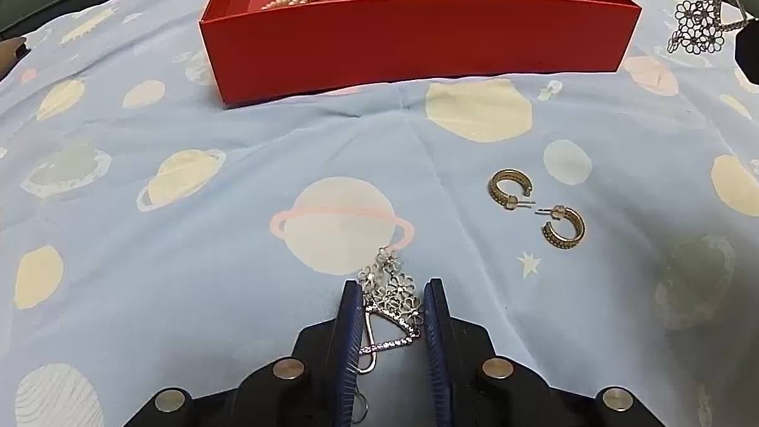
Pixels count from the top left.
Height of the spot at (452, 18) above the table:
4 cm
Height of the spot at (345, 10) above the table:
4 cm
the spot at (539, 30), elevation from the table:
3 cm
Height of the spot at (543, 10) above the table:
4 cm
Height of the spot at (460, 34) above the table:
3 cm
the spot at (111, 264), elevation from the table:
0 cm
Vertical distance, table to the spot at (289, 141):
0 cm
